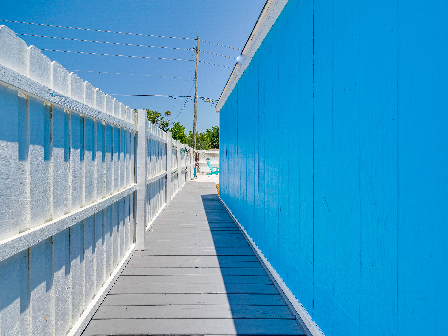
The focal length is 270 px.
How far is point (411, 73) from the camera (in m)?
1.446
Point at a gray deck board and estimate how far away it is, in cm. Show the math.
Location: (193, 312)
Endpoints: (96, 312), (290, 312)
Span in the image = 290 − 96 = 194 px
True span ≈ 143.0 cm
Distance = focal length × true span ÷ span in the image = 270 × 143.0 ÷ 194 = 199.0 cm
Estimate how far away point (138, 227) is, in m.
2.639
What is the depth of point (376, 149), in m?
1.543
